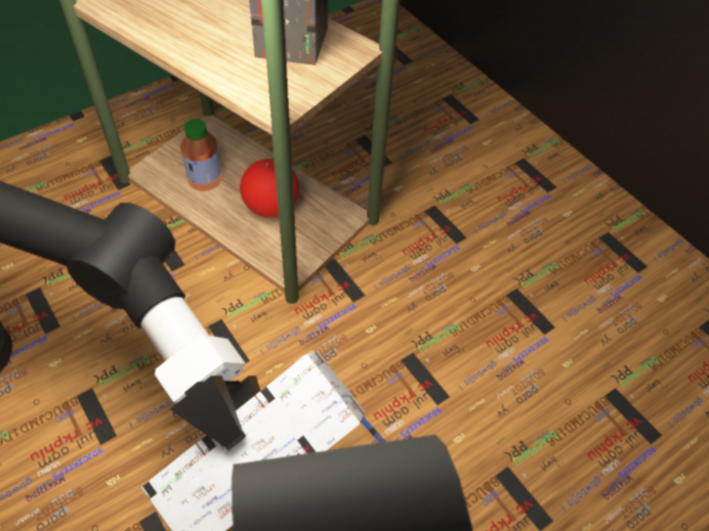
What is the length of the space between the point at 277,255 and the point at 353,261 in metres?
0.10

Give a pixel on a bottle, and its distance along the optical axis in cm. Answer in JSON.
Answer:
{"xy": [200, 157], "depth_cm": 97.7}

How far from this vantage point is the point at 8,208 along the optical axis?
0.65 metres

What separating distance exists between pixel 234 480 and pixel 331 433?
42.0cm

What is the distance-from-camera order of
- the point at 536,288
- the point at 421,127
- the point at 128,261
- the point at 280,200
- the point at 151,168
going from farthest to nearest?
the point at 421,127 > the point at 151,168 > the point at 536,288 > the point at 280,200 > the point at 128,261

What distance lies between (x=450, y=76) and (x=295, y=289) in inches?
20.70

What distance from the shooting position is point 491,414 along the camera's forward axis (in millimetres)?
856

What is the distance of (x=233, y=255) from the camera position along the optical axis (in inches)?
38.57

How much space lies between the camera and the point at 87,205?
1.03 meters

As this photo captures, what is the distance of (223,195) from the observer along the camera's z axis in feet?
3.37

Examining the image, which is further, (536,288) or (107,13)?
(536,288)

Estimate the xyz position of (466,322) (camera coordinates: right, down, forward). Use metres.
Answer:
(0.145, 0.074, 0.930)

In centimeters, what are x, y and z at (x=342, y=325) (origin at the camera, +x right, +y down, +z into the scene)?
(-1.5, 7.8, 92.1)

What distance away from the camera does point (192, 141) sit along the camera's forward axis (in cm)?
96.7

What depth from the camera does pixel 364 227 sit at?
1014 mm

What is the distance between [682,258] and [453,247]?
0.32 meters

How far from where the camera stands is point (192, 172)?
1003mm

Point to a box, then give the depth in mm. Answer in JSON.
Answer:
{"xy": [270, 432], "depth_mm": 622}

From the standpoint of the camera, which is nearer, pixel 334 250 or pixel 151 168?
pixel 334 250
